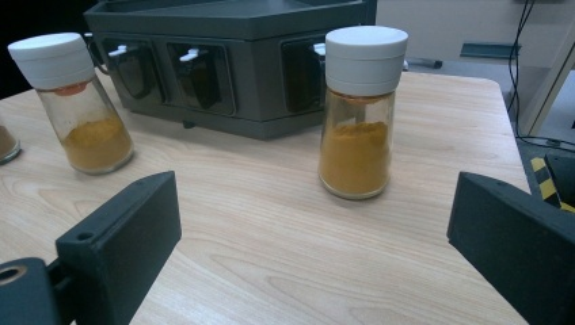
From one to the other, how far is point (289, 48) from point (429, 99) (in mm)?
273

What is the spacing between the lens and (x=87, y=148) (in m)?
0.322

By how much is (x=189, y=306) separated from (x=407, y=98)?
0.426 metres

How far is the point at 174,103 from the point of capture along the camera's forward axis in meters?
0.415

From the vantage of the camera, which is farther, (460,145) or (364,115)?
(460,145)

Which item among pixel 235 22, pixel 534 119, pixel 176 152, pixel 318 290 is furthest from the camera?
pixel 534 119

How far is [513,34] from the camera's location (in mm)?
1210

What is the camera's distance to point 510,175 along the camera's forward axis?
0.298 metres

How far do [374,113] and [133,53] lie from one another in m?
0.312

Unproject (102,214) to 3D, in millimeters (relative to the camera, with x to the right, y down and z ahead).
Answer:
(-41, 12, 65)

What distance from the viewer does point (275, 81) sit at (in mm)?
321

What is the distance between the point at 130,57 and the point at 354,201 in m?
0.325

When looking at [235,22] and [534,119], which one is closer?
[235,22]

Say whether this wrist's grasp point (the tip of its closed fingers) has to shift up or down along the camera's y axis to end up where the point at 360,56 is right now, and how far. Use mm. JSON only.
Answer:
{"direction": "up", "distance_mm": 80}

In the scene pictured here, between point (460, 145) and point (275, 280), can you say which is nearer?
point (275, 280)

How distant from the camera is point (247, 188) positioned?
303 millimetres

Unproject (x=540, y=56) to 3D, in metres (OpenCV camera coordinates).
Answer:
(1.047, -0.440, 1.211)

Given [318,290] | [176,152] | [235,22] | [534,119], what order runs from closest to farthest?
[318,290], [235,22], [176,152], [534,119]

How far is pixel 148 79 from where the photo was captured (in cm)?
39.5

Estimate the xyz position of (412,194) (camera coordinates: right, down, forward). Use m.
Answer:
(0.119, 0.030, 0.278)

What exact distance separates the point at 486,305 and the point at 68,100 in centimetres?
39.8

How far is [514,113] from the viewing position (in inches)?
59.49

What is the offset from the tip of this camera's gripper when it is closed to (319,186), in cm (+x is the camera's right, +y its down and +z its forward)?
(2.4, 1.7, 18.5)

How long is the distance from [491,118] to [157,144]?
0.456m

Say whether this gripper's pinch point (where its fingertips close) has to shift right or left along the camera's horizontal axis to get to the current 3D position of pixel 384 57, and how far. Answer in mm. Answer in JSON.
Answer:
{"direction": "right", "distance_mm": 58}

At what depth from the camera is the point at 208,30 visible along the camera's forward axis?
1.014ft

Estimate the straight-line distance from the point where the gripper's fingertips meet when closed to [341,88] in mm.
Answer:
133
